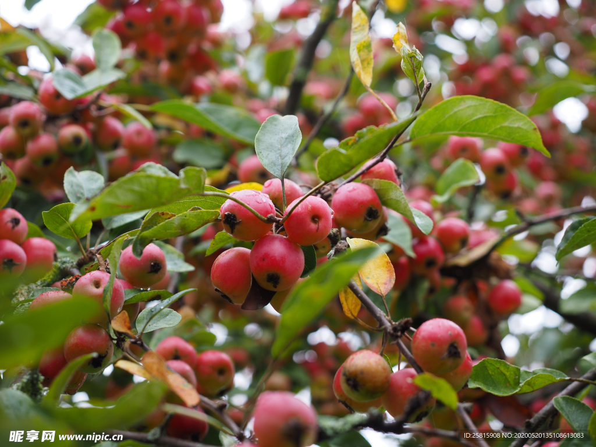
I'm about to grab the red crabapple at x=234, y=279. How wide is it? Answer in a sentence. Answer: That'd be about 0.016 meters.
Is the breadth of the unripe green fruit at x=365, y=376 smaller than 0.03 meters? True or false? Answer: true
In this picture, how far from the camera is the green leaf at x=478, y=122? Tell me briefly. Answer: Close to 0.249 meters.
